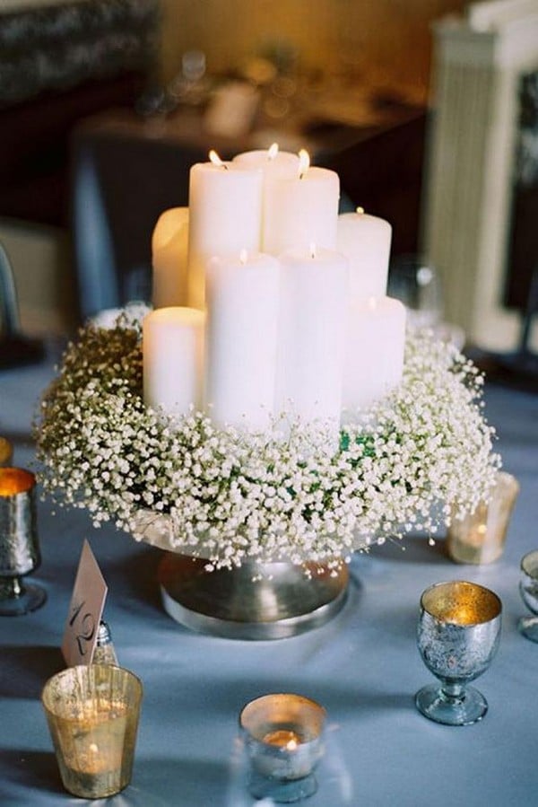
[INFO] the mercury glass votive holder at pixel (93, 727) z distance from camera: 1.5 metres
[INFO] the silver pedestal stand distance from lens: 1.8 metres
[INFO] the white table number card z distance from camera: 1.6 metres
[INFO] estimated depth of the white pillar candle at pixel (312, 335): 1.6 metres
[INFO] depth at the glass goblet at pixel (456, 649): 1.6 metres
